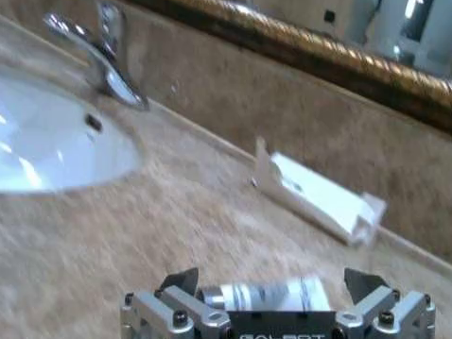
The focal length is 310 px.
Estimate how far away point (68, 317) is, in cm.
18.3
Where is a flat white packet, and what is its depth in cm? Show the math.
Location: (321, 194)
Endpoints: (255, 166), (377, 229)
Apparent size = √((377 − 255)² + (229 − 166)²) = 137 px
True size ≈ 17.2 cm
Distance = focal length × true size ÷ apparent size = 310 × 17.2 ÷ 137 = 38.9 cm
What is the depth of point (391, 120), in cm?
44.9
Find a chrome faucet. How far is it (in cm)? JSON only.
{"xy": [102, 54], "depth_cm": 52.0}
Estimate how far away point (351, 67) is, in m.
0.454
